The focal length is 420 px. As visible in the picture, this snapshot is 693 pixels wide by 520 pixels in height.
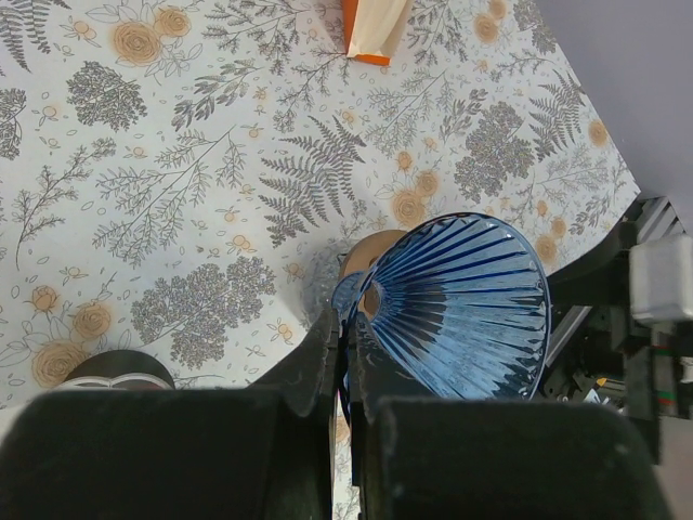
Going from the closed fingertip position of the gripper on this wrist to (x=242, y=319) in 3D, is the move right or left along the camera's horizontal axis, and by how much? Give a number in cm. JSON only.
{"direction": "left", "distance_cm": 9.9}

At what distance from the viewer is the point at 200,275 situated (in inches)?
15.34

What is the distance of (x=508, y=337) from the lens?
0.175 metres

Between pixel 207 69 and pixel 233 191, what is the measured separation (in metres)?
0.120

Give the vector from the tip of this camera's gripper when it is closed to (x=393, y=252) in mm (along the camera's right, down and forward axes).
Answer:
(20, -24, 20)

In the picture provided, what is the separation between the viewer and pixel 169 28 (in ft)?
1.289

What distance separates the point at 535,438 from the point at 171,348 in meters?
0.389

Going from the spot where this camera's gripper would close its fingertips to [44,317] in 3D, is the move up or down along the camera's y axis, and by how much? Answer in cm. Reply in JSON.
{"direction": "down", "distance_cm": 2.4}

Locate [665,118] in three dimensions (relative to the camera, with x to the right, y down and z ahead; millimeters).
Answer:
(463, -212, 609)

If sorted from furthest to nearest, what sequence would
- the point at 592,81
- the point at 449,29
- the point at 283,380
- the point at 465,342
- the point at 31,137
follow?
the point at 592,81, the point at 449,29, the point at 31,137, the point at 465,342, the point at 283,380

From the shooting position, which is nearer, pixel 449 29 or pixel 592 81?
pixel 449 29

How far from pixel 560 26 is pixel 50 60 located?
2.116ft

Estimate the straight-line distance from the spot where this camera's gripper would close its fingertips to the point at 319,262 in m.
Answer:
0.290

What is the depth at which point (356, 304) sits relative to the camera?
0.137 meters

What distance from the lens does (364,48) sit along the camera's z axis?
1.506ft

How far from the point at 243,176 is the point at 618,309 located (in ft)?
1.113

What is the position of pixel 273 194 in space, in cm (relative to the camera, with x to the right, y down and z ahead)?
(-7.5, -7.0, 42.3)

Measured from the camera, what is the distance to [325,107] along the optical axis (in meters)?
0.452

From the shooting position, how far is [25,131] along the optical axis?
0.342 metres

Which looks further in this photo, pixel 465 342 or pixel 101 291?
pixel 101 291

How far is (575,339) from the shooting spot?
57.2cm

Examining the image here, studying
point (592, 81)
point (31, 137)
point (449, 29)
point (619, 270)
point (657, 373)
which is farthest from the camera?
point (592, 81)

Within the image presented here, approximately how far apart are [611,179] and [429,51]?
352 mm

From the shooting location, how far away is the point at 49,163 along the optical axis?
347mm

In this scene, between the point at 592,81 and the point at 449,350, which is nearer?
the point at 449,350

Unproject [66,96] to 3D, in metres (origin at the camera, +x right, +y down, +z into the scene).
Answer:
(-0.240, -0.142, 0.355)

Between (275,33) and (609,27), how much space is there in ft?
1.540
